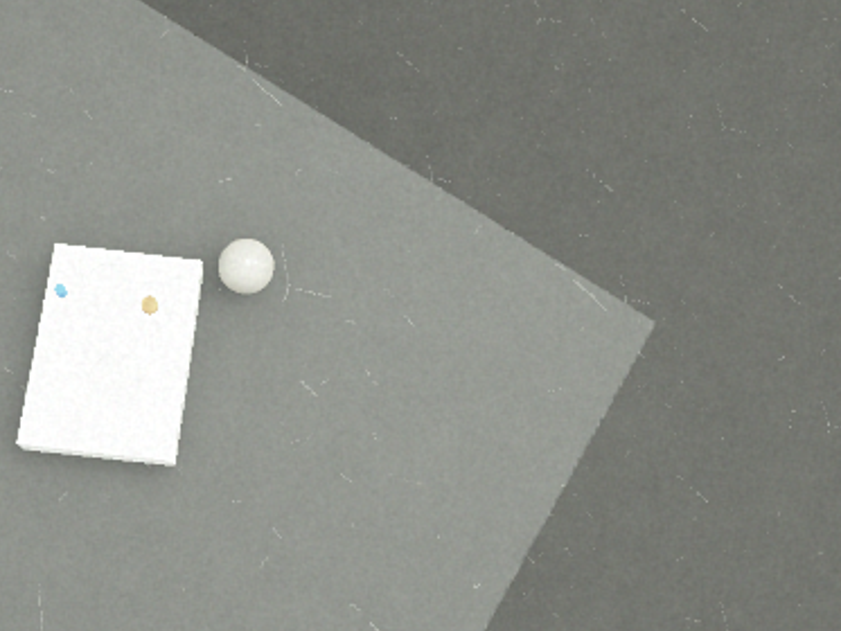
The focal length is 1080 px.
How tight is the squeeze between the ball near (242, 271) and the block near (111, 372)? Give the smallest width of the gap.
1.2 cm
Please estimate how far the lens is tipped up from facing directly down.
17°
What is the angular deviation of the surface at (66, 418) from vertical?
90°
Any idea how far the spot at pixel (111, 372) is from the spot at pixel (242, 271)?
11.4 cm
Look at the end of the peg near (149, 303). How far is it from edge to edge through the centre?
1.2 cm
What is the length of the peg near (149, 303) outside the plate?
0.9 cm
